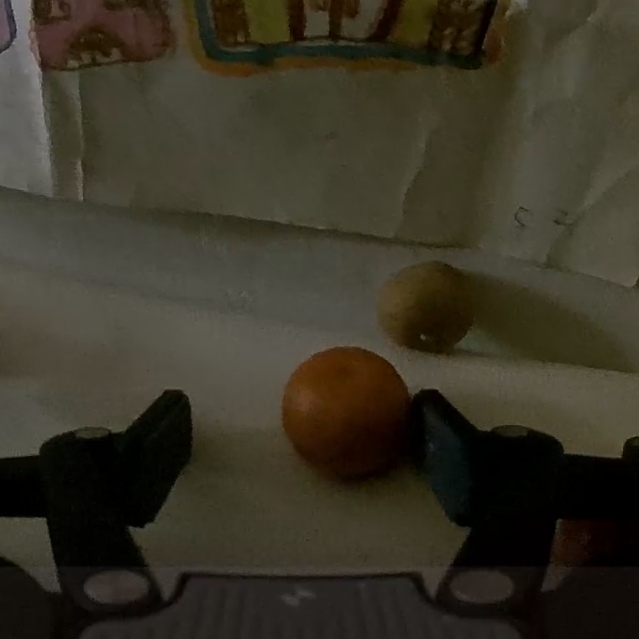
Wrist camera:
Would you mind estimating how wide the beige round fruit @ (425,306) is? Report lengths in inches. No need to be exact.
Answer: 1 in
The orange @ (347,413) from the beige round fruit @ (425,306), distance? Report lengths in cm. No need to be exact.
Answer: 5 cm
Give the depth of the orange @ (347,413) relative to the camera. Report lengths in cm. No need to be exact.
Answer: 14 cm
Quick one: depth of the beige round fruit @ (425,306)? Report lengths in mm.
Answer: 175 mm
